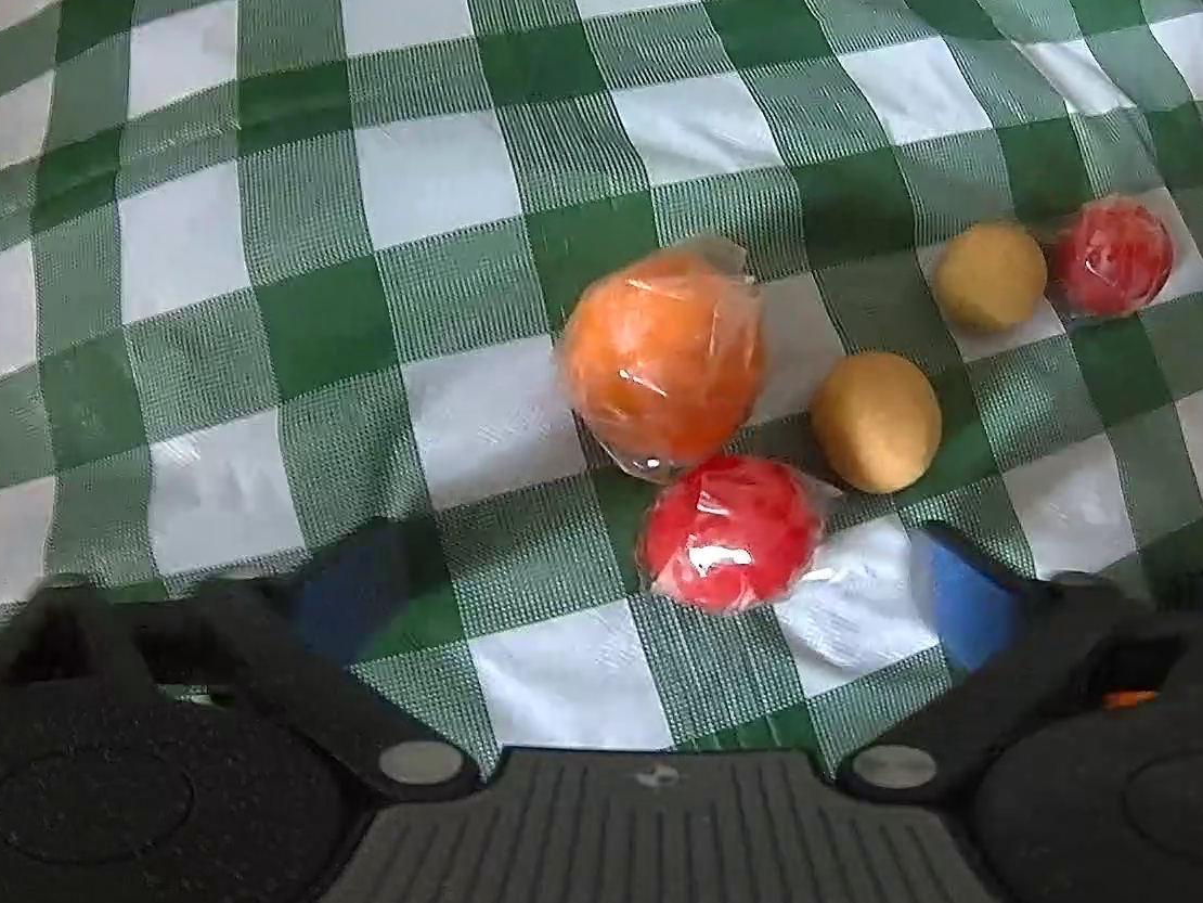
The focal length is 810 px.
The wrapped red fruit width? 3.0 cm
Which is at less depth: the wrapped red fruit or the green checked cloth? the wrapped red fruit
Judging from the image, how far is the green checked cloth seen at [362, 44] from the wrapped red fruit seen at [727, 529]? 14.3 cm
